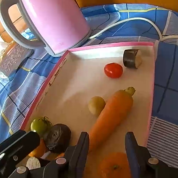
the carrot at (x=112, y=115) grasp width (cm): 2.8
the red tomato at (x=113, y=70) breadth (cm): 3.2
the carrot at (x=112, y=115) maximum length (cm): 10.0
